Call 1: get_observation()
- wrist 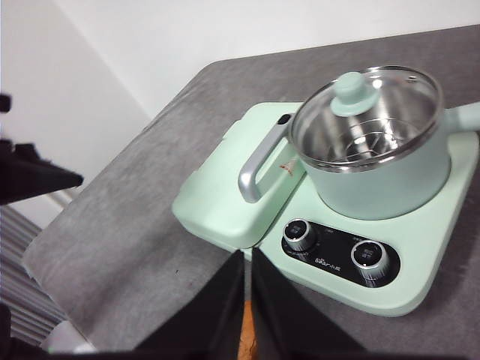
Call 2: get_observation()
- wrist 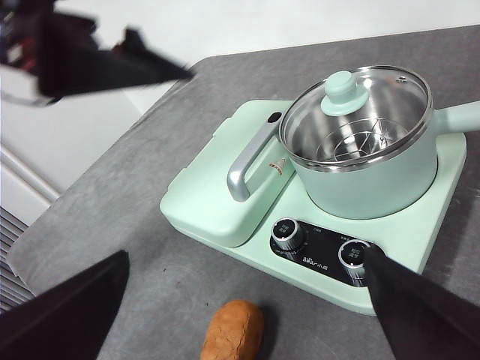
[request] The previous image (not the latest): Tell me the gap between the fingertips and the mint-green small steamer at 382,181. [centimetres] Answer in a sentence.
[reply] That's about 25cm.
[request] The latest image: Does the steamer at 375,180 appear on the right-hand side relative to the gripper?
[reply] Yes
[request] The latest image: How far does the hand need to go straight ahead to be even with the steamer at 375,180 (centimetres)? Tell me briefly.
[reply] 20cm in the pointing direction.
